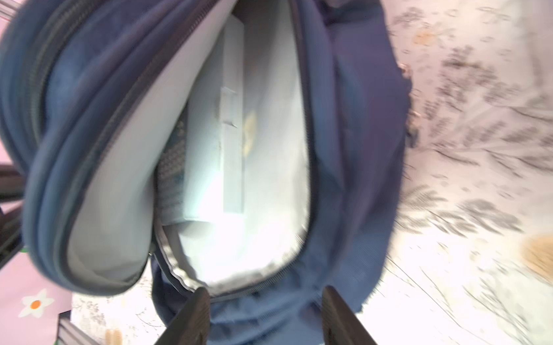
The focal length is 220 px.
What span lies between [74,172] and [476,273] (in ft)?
0.83

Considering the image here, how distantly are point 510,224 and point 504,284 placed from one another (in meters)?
0.04

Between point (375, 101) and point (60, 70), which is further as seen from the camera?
point (375, 101)

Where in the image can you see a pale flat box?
(215,153)

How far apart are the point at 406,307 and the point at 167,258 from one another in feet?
0.68

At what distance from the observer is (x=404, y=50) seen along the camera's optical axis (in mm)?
206

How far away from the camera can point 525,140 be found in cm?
16.2

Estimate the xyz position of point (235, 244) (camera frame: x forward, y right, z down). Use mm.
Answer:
(168, -31, 51)

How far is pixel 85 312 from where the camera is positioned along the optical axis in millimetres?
489

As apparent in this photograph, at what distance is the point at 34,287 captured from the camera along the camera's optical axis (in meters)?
0.53

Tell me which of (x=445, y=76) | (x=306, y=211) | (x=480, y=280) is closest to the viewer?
(x=306, y=211)

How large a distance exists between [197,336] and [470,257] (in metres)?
0.19

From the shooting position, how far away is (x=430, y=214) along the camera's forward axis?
183 millimetres

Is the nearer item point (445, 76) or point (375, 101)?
point (375, 101)

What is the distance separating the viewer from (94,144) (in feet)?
0.31

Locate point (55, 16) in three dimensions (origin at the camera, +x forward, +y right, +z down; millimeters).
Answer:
(94, -99, -65)

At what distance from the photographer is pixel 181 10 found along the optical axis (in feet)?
0.34

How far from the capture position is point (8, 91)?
96mm
